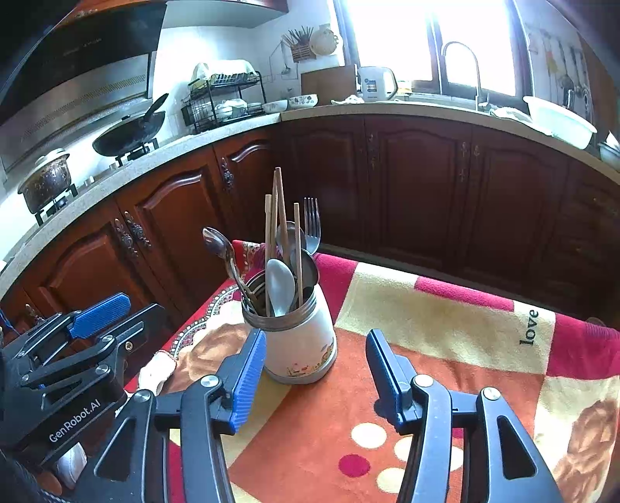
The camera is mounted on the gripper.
Question: Could you estimate how far the surface at (402, 170) is from the camera in inches?
Answer: ~32.4in.

Question: Is the surface at (508, 209) nearer the camera than the surface at (288, 194), or is it the reverse?
Answer: The surface at (508, 209).

Question: Tell me how far it is between the surface at (390, 389) and the surface at (316, 326). Report lengths in inches.
Answer: ~6.6in.

Question: How far is it from the surface at (508, 209) over to the surface at (226, 88) in inches?
Answer: ~60.4in.

